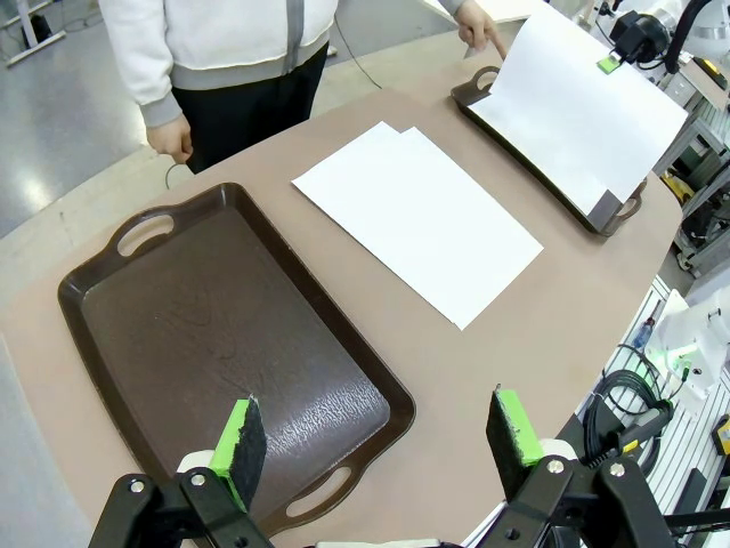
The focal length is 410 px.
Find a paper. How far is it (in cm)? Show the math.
Position in the image: (391, 187)
Edges: (344, 147), (504, 288)
Size in the image = √((504 - 344)² + (288 - 147)²) = 213 px
Real size ≈ 32.2 cm
Depth = focal length × real size / size in the image = 410 × 32.2 / 213 = 62.0 cm
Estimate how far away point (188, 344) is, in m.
0.445
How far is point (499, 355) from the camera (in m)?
0.515
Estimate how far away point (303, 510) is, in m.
0.386
